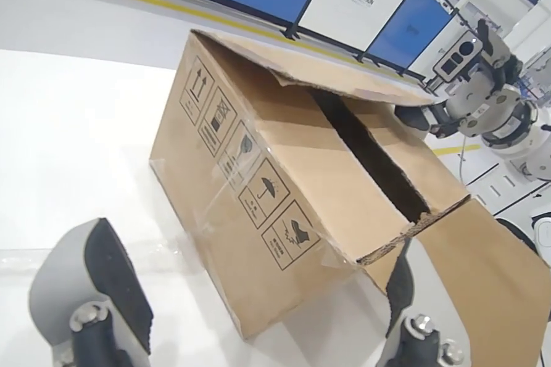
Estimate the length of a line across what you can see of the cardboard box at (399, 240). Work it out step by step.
True span ~ 43.8 cm
Edge pixels: (153, 145), (550, 298)
Span in the image = sqrt((550 - 153)**2 + (298 - 145)**2) = 425 px
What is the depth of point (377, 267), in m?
0.186
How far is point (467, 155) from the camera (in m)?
3.886
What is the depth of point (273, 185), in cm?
21.2
